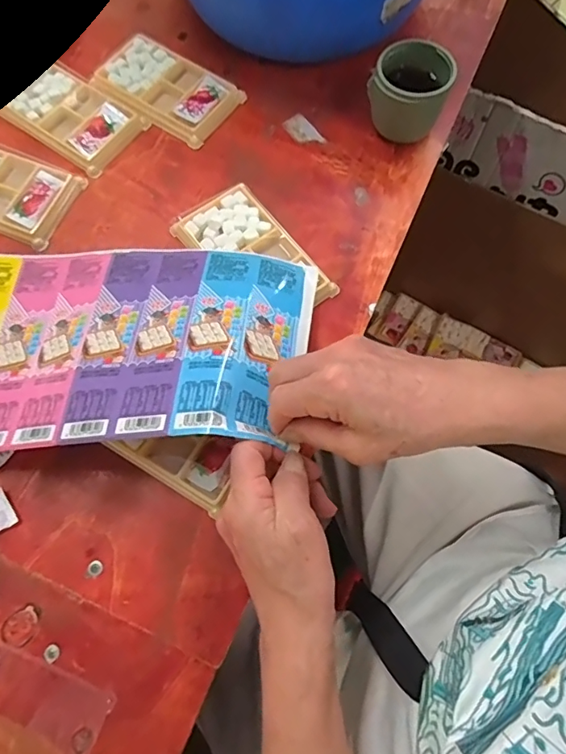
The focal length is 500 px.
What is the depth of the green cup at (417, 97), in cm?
44.7
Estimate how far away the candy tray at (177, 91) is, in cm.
48.7
